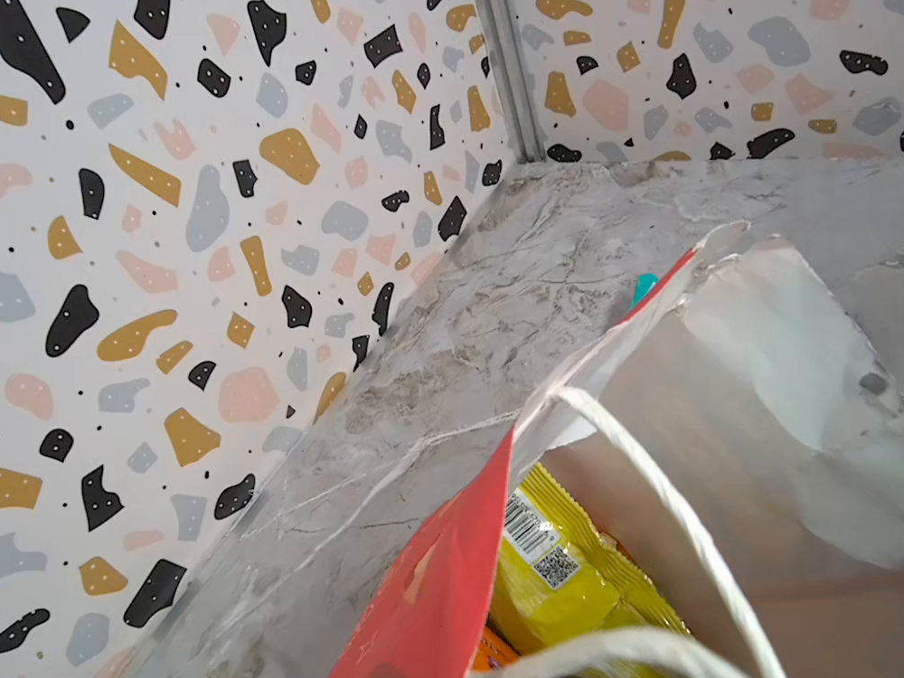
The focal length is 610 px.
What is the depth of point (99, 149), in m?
0.420
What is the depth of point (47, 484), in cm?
43.6
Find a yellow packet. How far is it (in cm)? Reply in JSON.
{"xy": [566, 588], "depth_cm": 26.0}
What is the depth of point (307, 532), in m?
0.504
